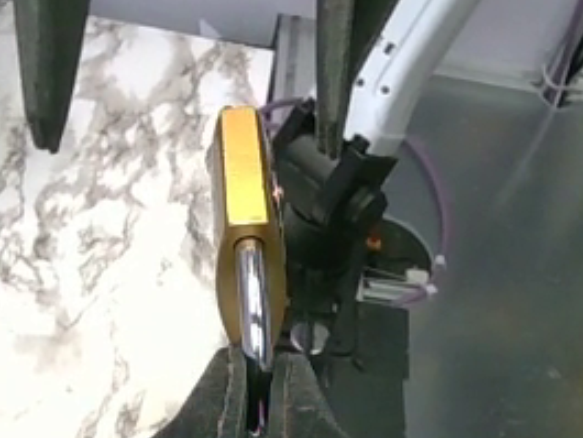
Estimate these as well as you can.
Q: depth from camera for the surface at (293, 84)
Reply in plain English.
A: Around 85.5 centimeters.
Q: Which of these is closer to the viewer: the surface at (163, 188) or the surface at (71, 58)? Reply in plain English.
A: The nearer one is the surface at (71, 58).
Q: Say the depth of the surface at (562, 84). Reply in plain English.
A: 90.8 centimeters.
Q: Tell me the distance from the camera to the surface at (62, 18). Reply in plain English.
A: The camera is 20.7 centimeters from the surface at (62, 18).
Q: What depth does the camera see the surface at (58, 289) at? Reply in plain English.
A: 65.7 centimeters from the camera.
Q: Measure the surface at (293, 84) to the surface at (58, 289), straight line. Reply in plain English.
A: About 32.5 centimeters, straight-line.
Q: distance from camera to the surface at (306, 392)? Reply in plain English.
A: I'd estimate 12.0 centimeters.
